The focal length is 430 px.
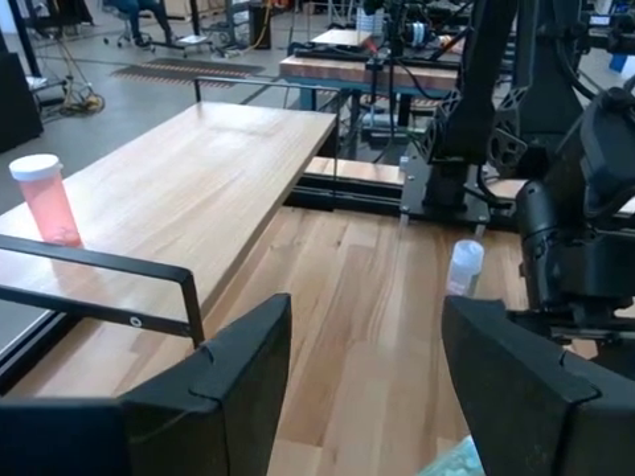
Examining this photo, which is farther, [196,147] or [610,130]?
[196,147]

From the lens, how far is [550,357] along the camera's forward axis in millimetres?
71

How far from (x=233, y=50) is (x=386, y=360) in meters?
5.20

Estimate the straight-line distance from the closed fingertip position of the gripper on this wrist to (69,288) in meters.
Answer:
0.23

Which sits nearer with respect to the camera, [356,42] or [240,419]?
[240,419]

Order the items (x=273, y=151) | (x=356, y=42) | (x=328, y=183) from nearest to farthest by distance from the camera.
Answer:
(x=273, y=151)
(x=328, y=183)
(x=356, y=42)

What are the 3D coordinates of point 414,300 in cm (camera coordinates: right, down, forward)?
(10.8, 7.0, 47.2)

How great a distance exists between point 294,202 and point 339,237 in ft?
0.36

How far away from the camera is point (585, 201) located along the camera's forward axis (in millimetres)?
281

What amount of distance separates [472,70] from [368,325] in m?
0.32

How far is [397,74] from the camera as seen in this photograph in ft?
4.81

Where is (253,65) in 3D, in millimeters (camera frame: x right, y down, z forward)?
(-654, -1772, 4437)

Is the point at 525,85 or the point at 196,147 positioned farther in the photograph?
the point at 196,147

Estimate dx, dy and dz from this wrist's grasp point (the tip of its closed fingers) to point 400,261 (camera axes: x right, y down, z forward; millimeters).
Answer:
(89, 9, 427)

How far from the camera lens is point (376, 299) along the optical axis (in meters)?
0.47

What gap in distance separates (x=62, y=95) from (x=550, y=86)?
159.43 inches

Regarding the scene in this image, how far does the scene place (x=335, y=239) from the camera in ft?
1.89

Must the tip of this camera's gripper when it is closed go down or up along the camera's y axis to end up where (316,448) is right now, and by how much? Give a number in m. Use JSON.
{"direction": "down", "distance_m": 0.143}

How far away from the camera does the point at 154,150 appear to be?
45.0 cm

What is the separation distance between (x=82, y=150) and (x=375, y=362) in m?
2.89

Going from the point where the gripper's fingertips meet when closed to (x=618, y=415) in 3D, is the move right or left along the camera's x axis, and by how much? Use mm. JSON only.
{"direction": "right", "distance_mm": 22}

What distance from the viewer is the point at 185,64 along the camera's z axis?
4.44m

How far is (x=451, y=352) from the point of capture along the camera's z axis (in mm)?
97

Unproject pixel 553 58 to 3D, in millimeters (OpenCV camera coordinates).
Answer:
(203, -154, 359)

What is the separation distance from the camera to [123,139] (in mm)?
2884

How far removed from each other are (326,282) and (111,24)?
19.826ft

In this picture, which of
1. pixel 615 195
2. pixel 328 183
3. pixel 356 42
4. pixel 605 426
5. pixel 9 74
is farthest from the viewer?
pixel 9 74
